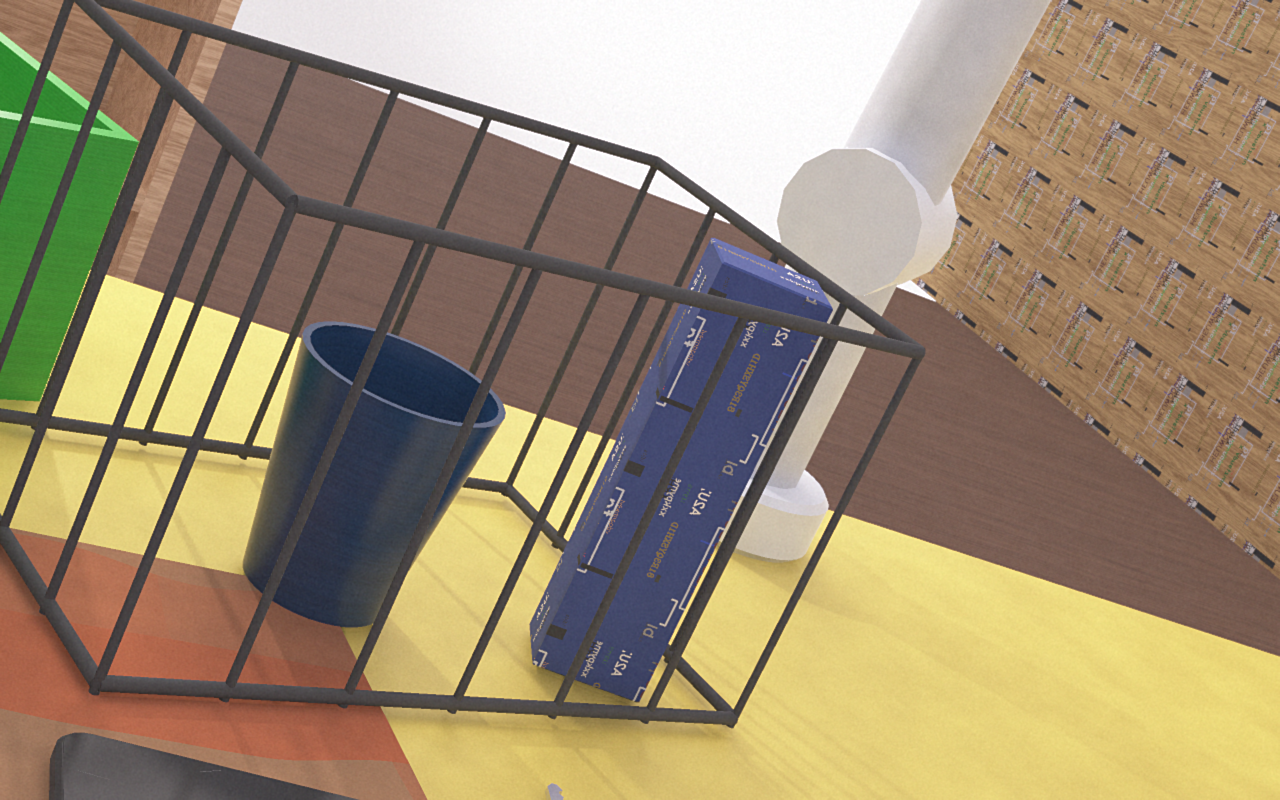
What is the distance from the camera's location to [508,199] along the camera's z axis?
483.0 centimetres

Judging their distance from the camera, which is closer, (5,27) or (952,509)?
(5,27)

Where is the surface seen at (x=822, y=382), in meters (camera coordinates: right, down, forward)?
(0.093, -0.009, 1.069)

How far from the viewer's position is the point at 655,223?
5.292 meters

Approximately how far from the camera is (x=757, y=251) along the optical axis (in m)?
5.527

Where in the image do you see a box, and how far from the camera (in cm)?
(693, 483), 82.2 cm

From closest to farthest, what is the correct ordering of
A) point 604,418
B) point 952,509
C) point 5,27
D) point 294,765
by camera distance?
point 294,765
point 5,27
point 604,418
point 952,509

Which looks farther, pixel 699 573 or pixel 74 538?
pixel 699 573

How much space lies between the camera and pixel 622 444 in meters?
0.837

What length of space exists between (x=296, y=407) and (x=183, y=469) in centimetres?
12.5

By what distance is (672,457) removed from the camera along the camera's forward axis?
2.541 ft

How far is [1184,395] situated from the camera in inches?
199.50

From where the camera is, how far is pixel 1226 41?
5237 mm

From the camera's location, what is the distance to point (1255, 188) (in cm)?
503.3

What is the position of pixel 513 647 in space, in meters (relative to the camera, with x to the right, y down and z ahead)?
(-0.052, 0.101, 0.855)

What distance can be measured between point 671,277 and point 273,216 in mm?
1207

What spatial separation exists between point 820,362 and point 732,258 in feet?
0.174

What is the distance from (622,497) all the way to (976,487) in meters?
3.527
